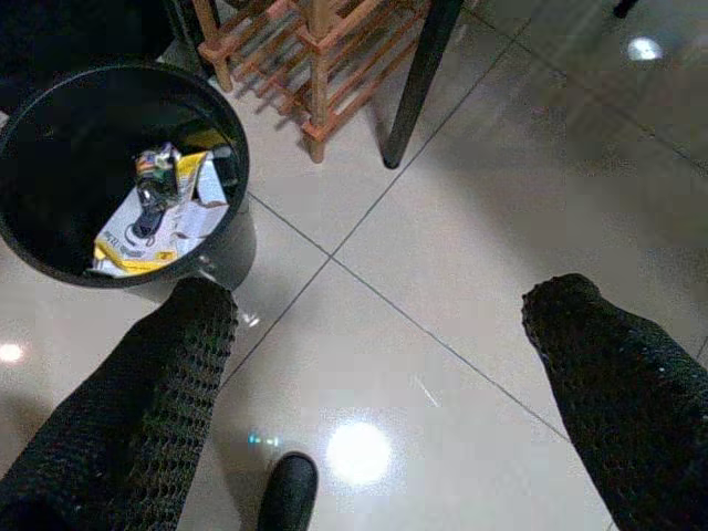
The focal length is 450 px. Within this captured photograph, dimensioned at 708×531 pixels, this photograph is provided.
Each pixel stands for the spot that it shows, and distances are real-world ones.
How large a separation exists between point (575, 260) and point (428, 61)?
0.418 m

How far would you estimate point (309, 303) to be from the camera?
0.663m

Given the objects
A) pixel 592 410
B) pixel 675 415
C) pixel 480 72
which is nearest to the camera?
pixel 675 415

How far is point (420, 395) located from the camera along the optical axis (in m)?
0.633

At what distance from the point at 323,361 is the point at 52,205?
1.279 feet

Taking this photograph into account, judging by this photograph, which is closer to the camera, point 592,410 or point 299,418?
point 592,410

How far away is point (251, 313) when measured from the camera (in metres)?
0.656

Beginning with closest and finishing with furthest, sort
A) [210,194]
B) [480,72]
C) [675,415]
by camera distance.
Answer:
[675,415] < [210,194] < [480,72]

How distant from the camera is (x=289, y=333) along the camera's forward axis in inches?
25.62

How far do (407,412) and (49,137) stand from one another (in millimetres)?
552

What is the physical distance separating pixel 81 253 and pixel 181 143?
0.184 metres

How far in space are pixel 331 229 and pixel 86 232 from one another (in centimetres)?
33.2

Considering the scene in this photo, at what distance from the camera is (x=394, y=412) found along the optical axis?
0.624 meters

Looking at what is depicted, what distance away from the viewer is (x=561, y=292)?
0.087 metres

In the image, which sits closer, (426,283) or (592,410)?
(592,410)

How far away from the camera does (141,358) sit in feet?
0.223

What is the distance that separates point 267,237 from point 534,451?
0.501 metres

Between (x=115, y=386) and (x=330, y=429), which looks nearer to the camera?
(x=115, y=386)

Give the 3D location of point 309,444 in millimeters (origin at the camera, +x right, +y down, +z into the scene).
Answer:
(-63, 250, 613)

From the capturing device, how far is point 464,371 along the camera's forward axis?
0.652m

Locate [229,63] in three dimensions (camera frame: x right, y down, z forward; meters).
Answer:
(-0.207, -0.329, 0.731)

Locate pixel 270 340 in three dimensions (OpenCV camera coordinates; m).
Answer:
(-0.123, 0.113, 0.648)

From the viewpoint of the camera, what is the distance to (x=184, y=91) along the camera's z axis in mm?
486
